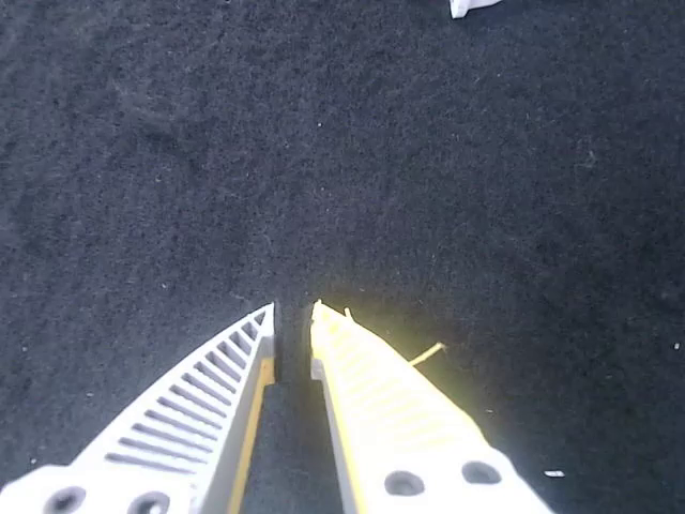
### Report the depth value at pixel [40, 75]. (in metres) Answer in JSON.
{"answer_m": 0.164}

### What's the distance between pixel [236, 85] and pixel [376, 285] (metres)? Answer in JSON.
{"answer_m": 0.079}

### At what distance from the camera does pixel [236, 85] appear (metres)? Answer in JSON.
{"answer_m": 0.158}

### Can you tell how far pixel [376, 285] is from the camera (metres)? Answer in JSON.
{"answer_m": 0.139}

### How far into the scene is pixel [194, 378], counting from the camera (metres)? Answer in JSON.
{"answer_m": 0.098}

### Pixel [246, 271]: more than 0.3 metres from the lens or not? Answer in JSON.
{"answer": false}

